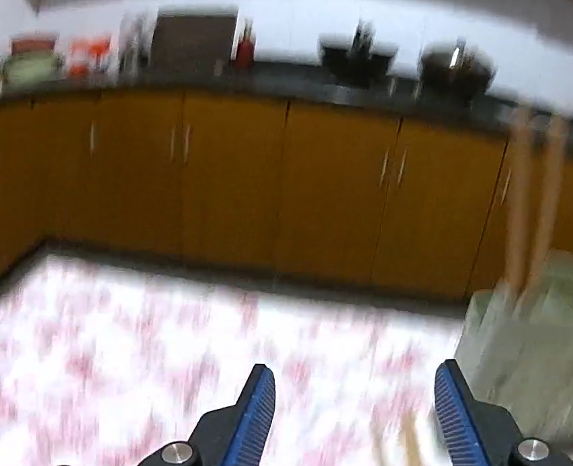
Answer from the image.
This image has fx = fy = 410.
| measured depth of the pale green perforated utensil holder at (549, 345) | 0.20 m |
| depth reading for the flowered tablecloth at (87, 389) | 0.31 m |
| the spot at (275, 361) range from camera | 0.36 m |
| the spot at (81, 392) z-depth | 0.30 m |
| the spot at (334, 75) camera range | 1.54 m |
